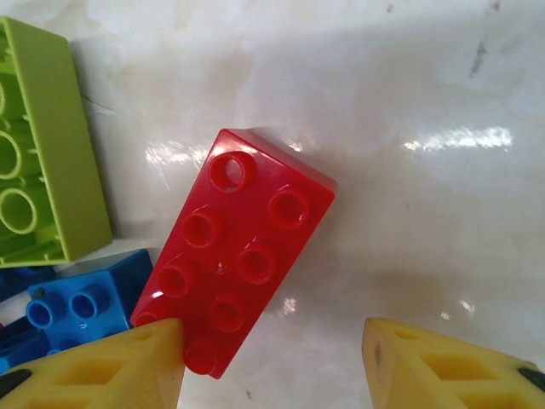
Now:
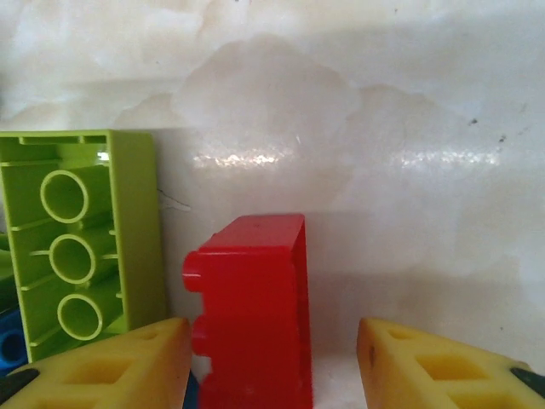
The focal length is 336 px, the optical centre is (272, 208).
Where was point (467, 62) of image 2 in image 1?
out of view
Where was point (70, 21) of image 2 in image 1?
out of view
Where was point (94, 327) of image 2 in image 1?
[28, 221]
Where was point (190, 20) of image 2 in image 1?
out of view
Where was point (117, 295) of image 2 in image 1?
[41, 186]
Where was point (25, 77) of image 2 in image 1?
out of view
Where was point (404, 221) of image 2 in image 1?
[308, 102]
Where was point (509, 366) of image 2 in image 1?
on the gripper
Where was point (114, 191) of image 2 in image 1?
[22, 76]
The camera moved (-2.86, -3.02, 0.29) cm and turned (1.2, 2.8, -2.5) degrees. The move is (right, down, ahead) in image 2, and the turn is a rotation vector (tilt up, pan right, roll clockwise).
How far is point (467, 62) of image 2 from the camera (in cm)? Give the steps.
In image 1: out of view, so can't triangulate
Depth ~ 8.0 cm
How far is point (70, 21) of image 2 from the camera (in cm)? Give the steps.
In image 1: out of view, so can't triangulate
Depth ~ 9.4 cm
